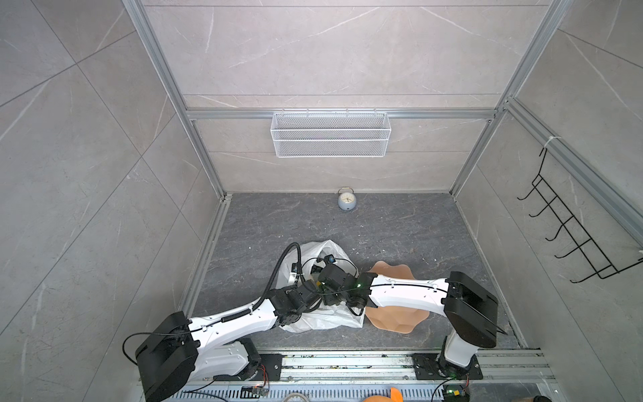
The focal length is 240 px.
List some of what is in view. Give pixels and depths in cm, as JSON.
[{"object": "aluminium base rail", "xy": [305, 377], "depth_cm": 74.5}]
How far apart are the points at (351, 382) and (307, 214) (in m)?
0.67
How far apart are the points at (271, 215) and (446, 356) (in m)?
0.85
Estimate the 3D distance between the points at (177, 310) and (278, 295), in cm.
55.8
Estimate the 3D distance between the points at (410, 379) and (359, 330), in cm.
19.8
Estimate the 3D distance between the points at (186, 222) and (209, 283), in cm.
26.5
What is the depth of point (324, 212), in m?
1.15
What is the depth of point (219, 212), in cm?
120.2
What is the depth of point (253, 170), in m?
1.16
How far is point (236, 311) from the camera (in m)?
0.51
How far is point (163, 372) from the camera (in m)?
0.41
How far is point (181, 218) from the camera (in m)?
0.94
